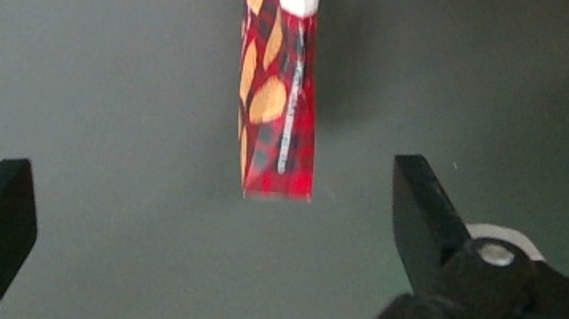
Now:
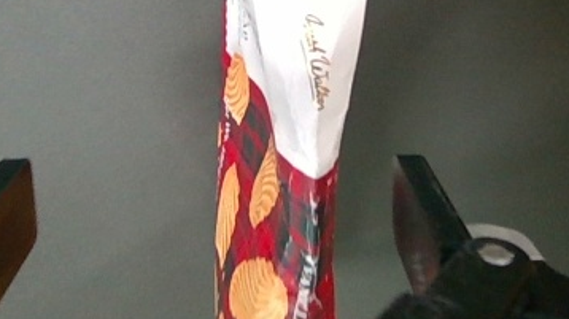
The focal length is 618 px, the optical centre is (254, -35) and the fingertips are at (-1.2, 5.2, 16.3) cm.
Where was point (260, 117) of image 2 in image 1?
[271, 2]
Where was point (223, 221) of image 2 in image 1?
[245, 78]
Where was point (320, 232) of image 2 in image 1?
[305, 50]
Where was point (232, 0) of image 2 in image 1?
out of view
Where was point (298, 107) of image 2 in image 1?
out of view
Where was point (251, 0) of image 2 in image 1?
out of view
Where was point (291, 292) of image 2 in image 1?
[288, 90]
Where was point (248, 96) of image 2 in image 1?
out of view
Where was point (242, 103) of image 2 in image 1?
out of view
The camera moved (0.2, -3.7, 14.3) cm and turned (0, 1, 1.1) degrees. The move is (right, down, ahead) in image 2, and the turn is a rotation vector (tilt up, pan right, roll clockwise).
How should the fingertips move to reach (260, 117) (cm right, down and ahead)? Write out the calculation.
Same point in image 1: (271, 2)
Lens distortion: small
Corrected for the turn = (271, 2) rotated by (0, -1, -1.1) degrees = (261, 2)
Disparity in y = 2 - 117 = -115 px
Pixels from centre = 2 - (-35) = 37 px
Depth = (focal length * move down - pixels from centre * move ahead) / disparity = (618 * (-3.7) - 37 * 14.3) / (-115) = (-2286.6 - 529.1) / (-115) = -2815.7 / (-115) = 24.5 cm
Right of the camera = (x - centre x) * depth / focal length = (260 - 254) * 24.5 / 618 = 0.2 cm
Down from the camera = (y - centre y) * depth / focal length = (117 - (-35)) * 24.5 / 618 = 6.0 cm
Offset = (right, down, depth) - fingertips = (0.2, 6.0, 24.5) - (-1.2, 5.2, 16.3) = (1.4, 0.8, 8.2) cm
Would the fingertips close on that exact spot? no
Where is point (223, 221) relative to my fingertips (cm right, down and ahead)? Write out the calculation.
Same point in image 1: (245, 78)
Lens distortion: small
Corrected for the turn = (245, 78) rotated by (0, -1, -1.1) degrees = (236, 78)
Disparity in y = 78 - 221 = -143 px
Pixels from centre = 78 - (-35) = 113 px
Depth = (focal length * move down - pixels from centre * move ahead) / disparity = (618 * (-3.7) - 113 * 14.3) / (-143) = (-2286.6 - 1615.9) / (-143) = -3902.5 / (-143) = 27.3 cm
Right of the camera = (x - centre x) * depth / focal length = (223 - 254) * 27.3 / 618 = -1.4 cm
Down from the camera = (y - centre y) * depth / focal length = (221 - (-35)) * 27.3 / 618 = 11.3 cm
Offset = (right, down, depth) - fingertips = (-1.4, 11.3, 27.3) - (-1.2, 5.2, 16.3) = (-0.2, 6.1, 11.0) cm
Would the fingertips close on that exact spot? no
